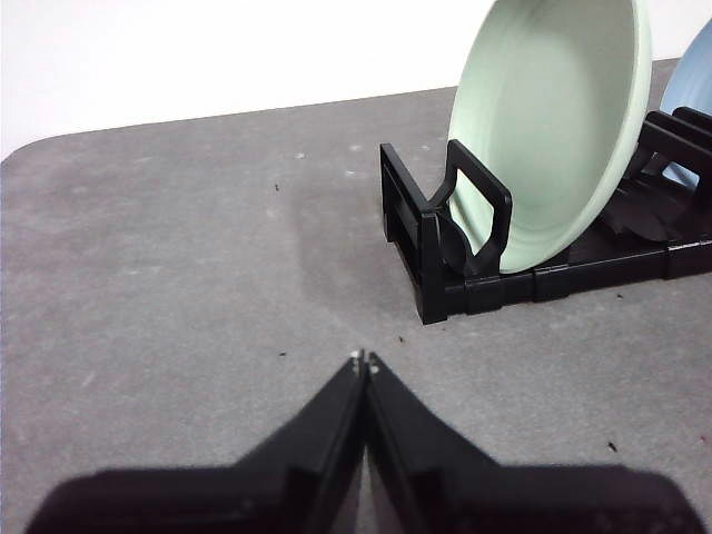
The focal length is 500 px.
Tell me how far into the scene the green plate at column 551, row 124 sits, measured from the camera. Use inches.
Approximately 13 in.
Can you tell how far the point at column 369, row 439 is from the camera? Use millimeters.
That's 110 mm.
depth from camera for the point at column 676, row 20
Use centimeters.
That's 76 cm.
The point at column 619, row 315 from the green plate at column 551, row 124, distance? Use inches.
Roughly 5 in in a straight line.
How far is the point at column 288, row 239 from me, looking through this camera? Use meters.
The depth is 0.42 m.
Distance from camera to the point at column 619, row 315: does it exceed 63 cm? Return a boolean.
False
